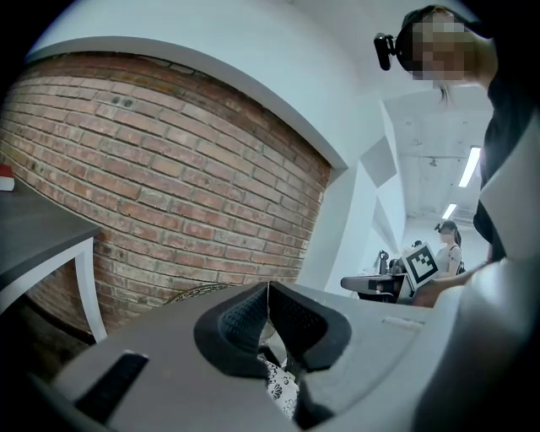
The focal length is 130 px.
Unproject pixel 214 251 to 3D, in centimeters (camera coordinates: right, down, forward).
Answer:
(-21.9, 13.8, 47.6)

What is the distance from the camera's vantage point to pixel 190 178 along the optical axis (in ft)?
1.313

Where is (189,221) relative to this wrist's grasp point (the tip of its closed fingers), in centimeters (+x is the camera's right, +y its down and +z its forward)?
(-29.8, -3.9, 30.7)

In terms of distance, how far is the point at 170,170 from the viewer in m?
0.360

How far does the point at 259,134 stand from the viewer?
1.664 feet

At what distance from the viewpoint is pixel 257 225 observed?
56.2 cm

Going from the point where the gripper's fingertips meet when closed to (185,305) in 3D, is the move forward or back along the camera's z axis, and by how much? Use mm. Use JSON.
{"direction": "back", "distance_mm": 53}

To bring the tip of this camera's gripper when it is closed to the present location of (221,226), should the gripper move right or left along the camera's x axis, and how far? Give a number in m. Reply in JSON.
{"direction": "left", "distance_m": 0.196}

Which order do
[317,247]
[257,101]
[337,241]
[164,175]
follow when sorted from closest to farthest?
1. [164,175]
2. [257,101]
3. [337,241]
4. [317,247]

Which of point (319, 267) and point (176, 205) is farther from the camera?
point (319, 267)

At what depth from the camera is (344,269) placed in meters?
0.652

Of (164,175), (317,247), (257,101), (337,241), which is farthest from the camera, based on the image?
(317,247)

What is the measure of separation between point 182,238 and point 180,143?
342 mm

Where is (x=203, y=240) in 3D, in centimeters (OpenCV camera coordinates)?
(-25.1, 8.6, 45.2)

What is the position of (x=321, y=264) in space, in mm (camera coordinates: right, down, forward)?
(286, 258, 646)

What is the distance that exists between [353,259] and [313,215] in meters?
0.388

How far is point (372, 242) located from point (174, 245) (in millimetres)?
2083

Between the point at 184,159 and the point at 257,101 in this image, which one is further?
the point at 257,101

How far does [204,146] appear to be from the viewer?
1.336ft

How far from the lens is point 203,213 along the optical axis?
441 millimetres

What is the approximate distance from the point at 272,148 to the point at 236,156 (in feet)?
0.602

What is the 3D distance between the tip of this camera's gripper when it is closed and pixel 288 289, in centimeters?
2.2

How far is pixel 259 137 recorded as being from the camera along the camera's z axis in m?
0.509

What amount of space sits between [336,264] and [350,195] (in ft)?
1.252

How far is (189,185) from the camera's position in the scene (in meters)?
0.402

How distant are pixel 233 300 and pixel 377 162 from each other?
0.995 meters
